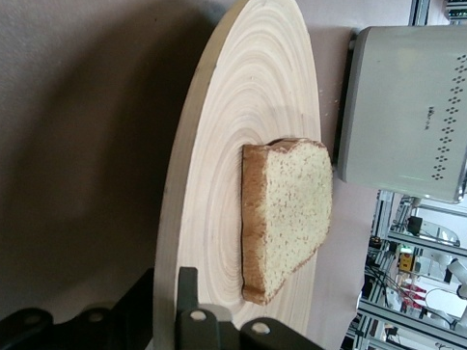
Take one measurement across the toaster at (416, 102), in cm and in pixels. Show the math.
Actual span ≈ 23.8 cm
Opposite edges: (402, 193), (429, 26)
Apparent span = √((429 - 402)² + (193 - 26)²) = 169 px
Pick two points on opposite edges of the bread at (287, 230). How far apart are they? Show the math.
Actual span ≈ 10.5 cm
Opposite edges: (287, 139), (287, 280)
Apparent span = 280 - 139 = 141 px
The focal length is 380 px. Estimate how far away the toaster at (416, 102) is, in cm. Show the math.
Depth = focal length · actual span / apparent span = 380 · 23.8 / 169 = 53.5 cm
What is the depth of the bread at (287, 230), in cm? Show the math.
Depth = focal length · actual span / apparent span = 380 · 10.5 / 141 = 28.3 cm
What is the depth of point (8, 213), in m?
0.14
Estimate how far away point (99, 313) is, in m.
0.12
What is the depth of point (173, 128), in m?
0.22
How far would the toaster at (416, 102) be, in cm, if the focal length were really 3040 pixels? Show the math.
Depth = focal length · actual span / apparent span = 3040 · 23.8 / 169 = 428.1 cm
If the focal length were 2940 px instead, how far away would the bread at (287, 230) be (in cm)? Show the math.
Depth = focal length · actual span / apparent span = 2940 · 10.5 / 141 = 218.9 cm
